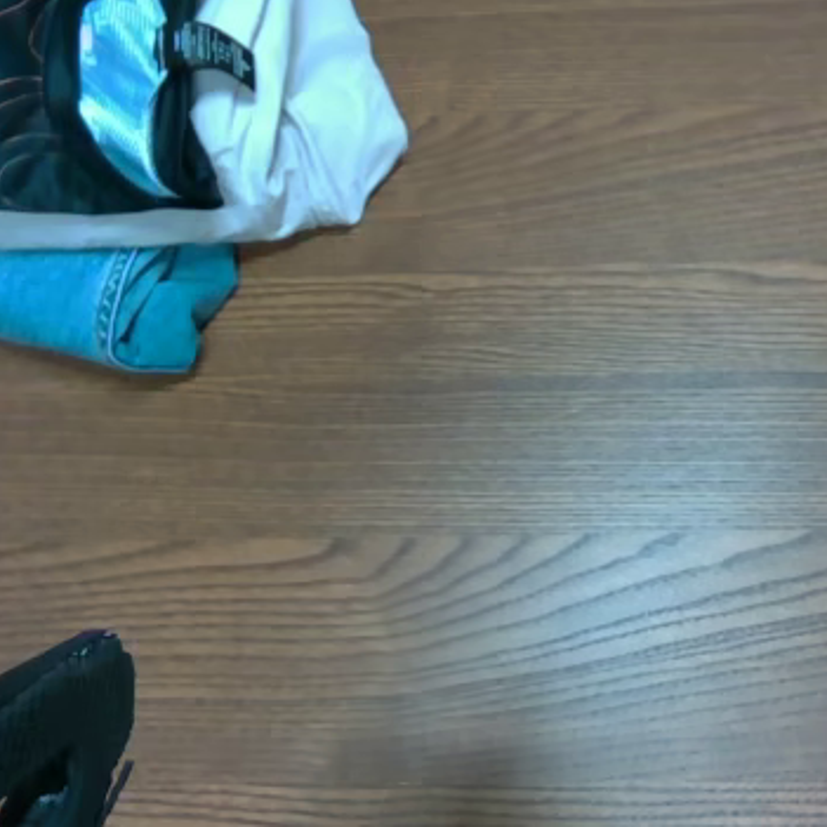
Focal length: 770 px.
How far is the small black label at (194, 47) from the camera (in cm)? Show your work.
Physical size ~ 4.7 cm
Endpoints: (162, 40), (253, 62)
Size in the image = sqrt((253 - 162)**2 + (62 - 40)**2) = 94 px
Depth = focal length * physical size / size in the image = 770 * 4.7 / 94 = 38.5 cm
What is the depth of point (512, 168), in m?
0.490
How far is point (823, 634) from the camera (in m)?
0.382
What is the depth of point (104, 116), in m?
0.396
